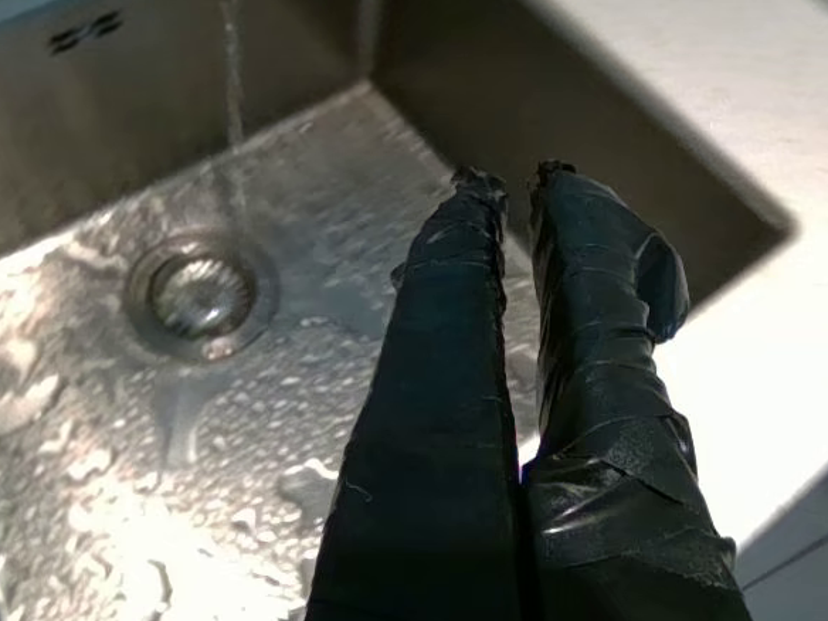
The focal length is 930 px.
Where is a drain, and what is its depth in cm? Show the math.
Location: (199, 280)
Endpoints: (128, 297), (275, 297)
Apparent size = 275 - 128 = 147 px
Real size ≈ 11.0 cm
Depth = focal length × real size / apparent size = 930 × 11.0 / 147 = 69.6 cm
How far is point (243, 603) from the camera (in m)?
0.596
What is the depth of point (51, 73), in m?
0.602
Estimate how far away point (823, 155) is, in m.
0.557
